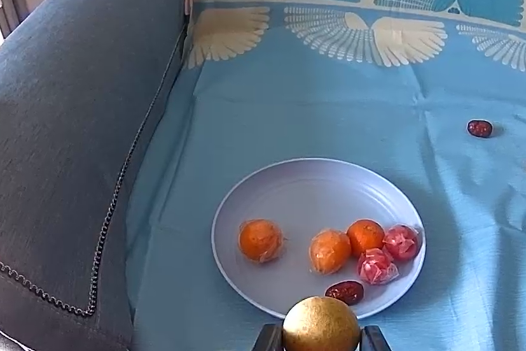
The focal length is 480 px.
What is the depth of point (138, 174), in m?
0.498
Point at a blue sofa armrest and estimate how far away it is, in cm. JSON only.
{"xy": [32, 254], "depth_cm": 28.6}
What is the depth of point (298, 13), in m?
0.727
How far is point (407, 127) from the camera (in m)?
0.584
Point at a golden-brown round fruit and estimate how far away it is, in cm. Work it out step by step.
Position in the image: (322, 326)
Endpoints: (283, 333), (359, 333)
Apparent size = 359 - 283 = 76 px
Real size ≈ 2.3 cm
Distance from the camera = focal length × real size / apparent size = 480 × 2.3 / 76 = 14.5 cm
